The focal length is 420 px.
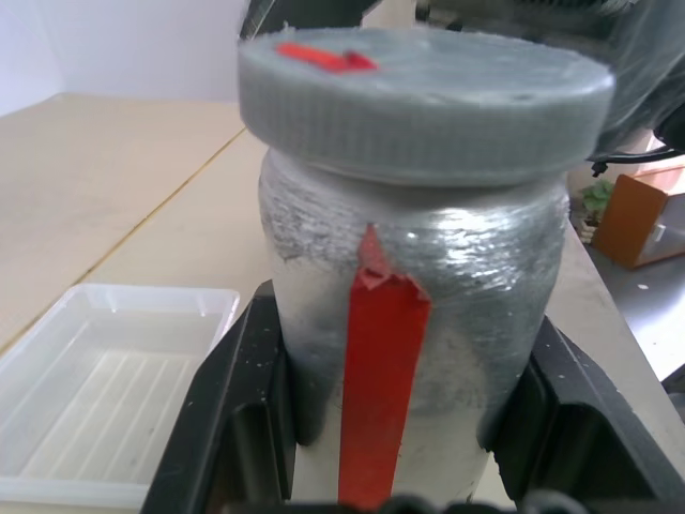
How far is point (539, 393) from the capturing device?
0.062 metres

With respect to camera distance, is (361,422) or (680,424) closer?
(361,422)

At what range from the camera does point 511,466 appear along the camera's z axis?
0.071 metres

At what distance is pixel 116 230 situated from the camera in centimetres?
37.5

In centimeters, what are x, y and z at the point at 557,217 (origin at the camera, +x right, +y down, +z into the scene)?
(2.9, -0.6, 5.7)

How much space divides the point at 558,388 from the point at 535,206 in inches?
1.09

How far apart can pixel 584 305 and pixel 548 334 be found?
0.258m

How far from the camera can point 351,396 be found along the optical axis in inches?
2.36

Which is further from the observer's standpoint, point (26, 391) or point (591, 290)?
point (591, 290)

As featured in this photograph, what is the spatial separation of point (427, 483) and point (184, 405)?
4.3 cm

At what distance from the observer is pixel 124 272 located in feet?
1.060

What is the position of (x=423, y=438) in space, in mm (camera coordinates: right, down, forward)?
(12, 28, 65)

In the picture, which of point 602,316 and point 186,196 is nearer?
point 602,316

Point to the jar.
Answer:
(412, 343)

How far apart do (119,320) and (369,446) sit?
9.05 inches

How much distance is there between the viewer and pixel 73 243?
35.9cm

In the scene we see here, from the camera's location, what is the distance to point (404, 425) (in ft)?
0.207

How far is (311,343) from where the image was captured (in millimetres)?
62

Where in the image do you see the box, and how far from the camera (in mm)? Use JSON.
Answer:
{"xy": [108, 397], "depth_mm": 224}
